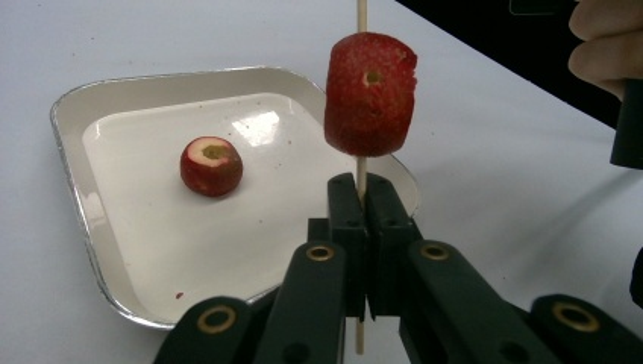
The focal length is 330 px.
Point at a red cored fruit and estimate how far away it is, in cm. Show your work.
Pixel: (373, 61)
Edge pixels: (363, 154), (377, 34)
Apparent size = sqrt((377 - 363)^2 + (154 - 34)^2) = 121 px
True size: about 3.1 cm
Distance = focal length * true size / apparent size = 330 * 3.1 / 121 = 8.5 cm
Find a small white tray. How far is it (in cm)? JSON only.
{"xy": [184, 247], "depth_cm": 13.8}
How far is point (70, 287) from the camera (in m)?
0.119
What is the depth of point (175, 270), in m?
0.130
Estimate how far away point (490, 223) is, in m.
0.200
